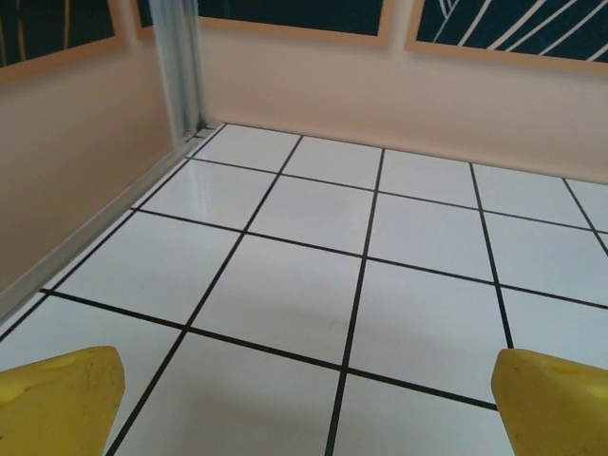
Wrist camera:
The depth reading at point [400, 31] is 0.407 m.
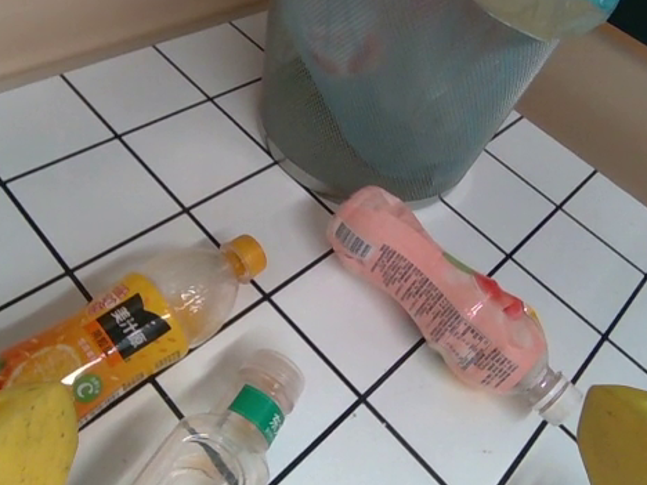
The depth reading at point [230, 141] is 0.496 m.
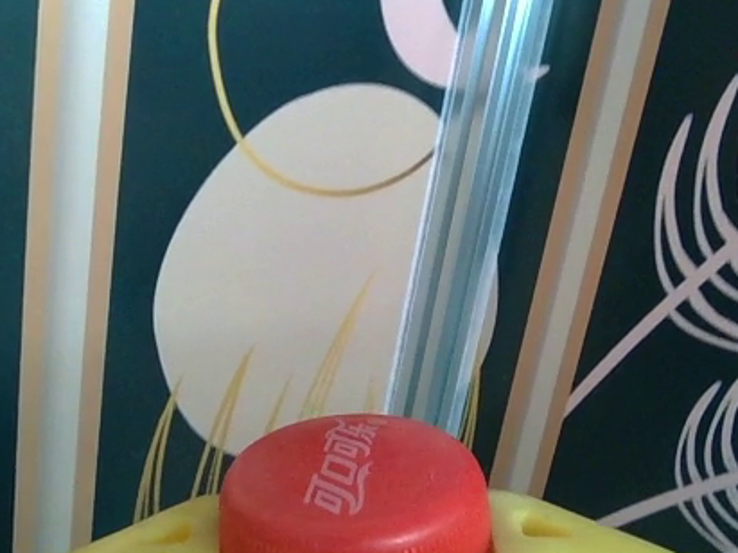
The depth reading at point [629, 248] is 0.412 m.
